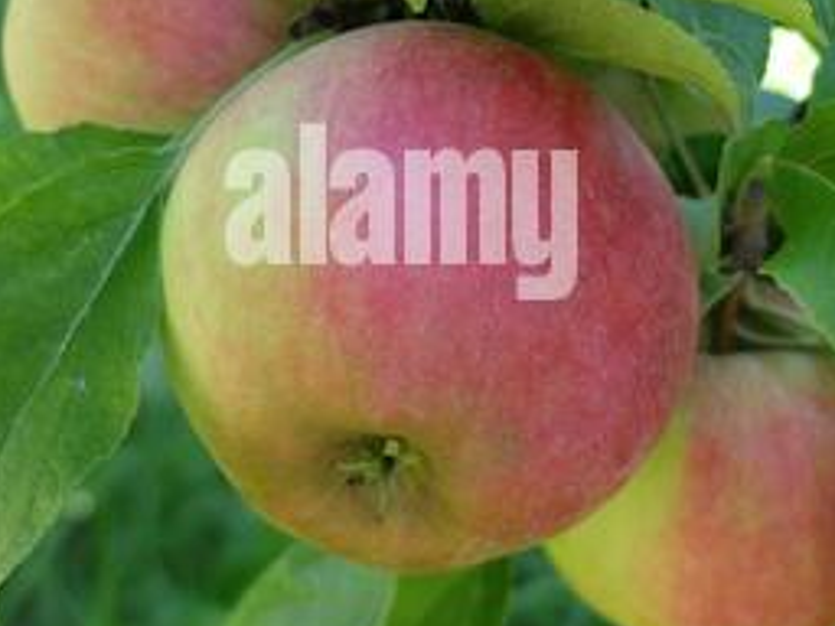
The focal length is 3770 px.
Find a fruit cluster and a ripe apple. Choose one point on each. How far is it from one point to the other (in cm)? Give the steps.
Fruit cluster: at (451, 337), depth ≈ 49.1 cm
Ripe apple: at (419, 337), depth ≈ 48.9 cm
Difference in the image plane ≈ 0.4 cm
Depth difference = 49.1 − 48.9 = 0.2 cm
Distance = √(difference in the image plane² + depth difference²) = √(0.4² + 0.2²) = 0.4 cm
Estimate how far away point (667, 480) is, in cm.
56.7
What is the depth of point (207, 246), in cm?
49.8
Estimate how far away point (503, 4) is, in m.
0.517
